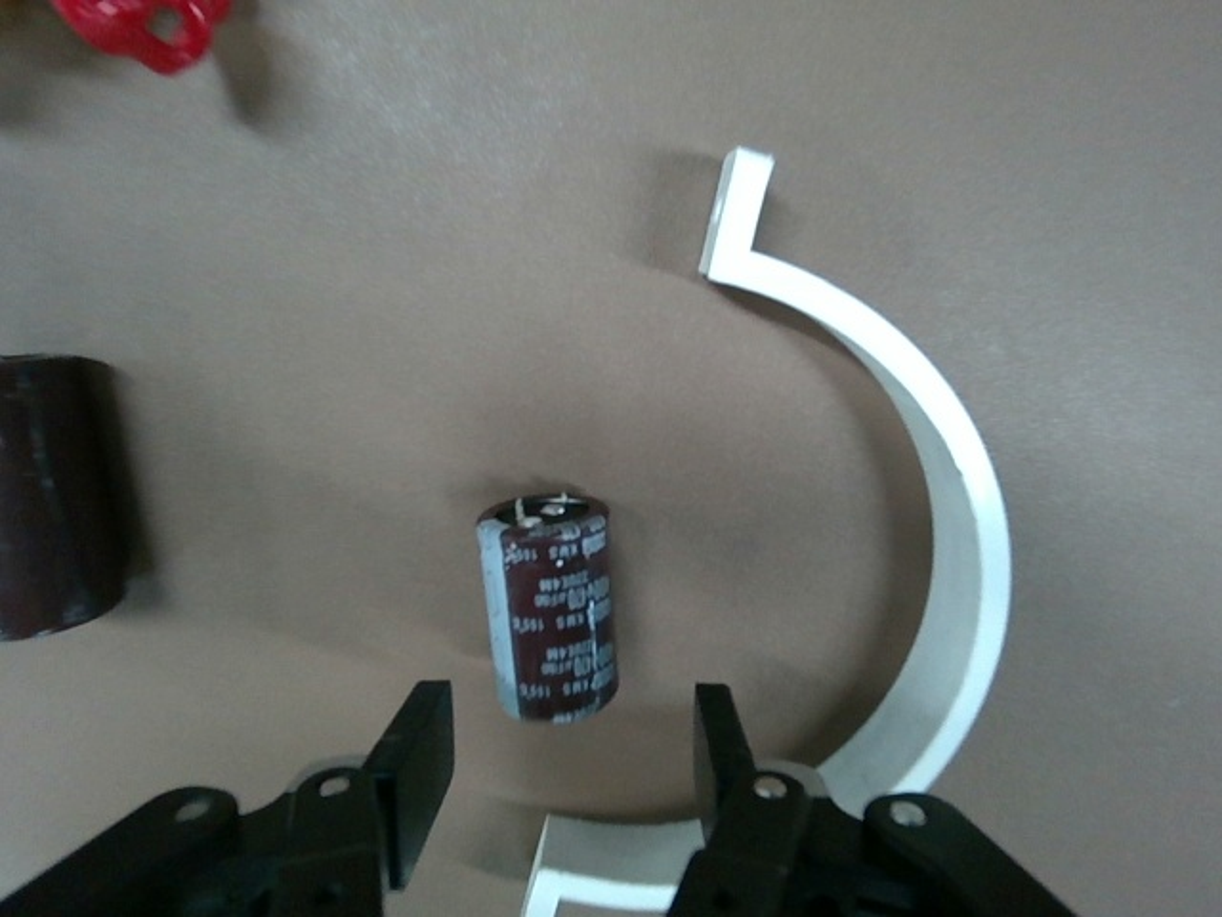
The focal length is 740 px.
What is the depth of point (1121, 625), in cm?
19.4
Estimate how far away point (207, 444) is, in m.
0.182
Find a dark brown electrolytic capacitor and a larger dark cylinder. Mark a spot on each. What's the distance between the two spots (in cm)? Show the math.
Dark brown electrolytic capacitor: at (554, 608), depth ~ 16.3 cm
Larger dark cylinder: at (60, 495), depth ~ 16.7 cm
Offset in the image plane ~ 11.6 cm
Depth offset = 16.7 - 16.3 = 0.4 cm
Distance = sqrt(offset in the image plane**2 + depth offset**2) = sqrt(11.6**2 + 0.4**2) = 11.6 cm
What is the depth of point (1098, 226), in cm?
16.9
